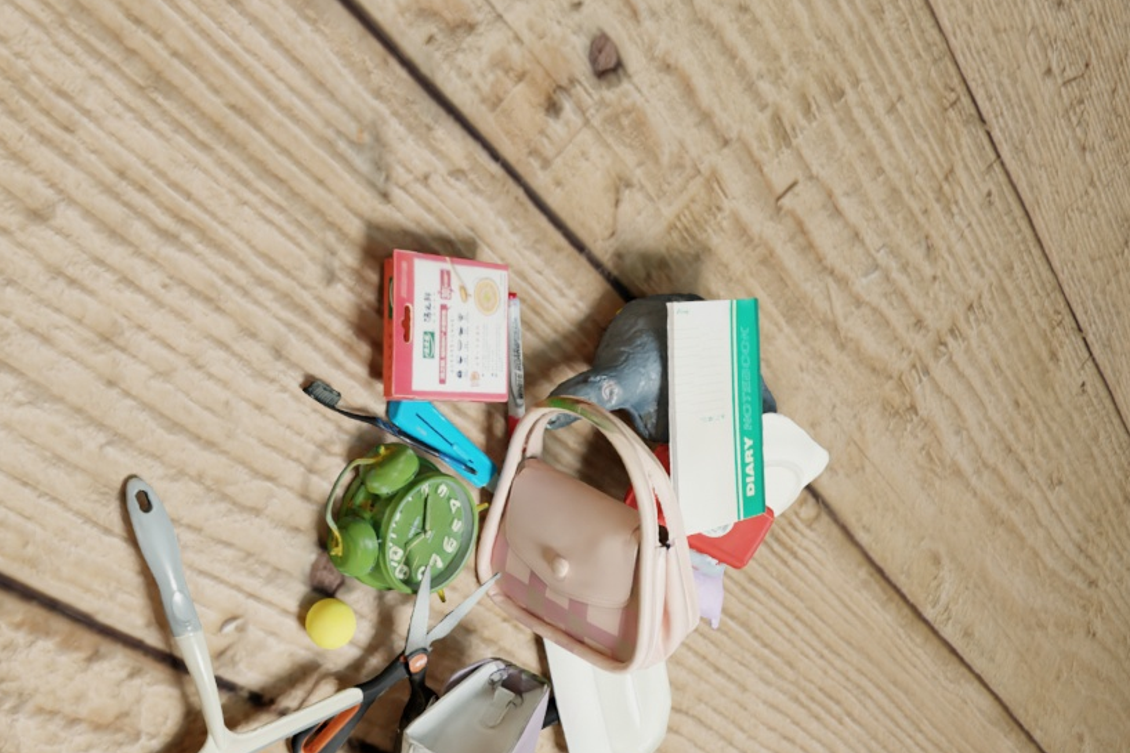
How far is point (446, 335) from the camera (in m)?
0.985
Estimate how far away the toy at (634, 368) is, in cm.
119.8
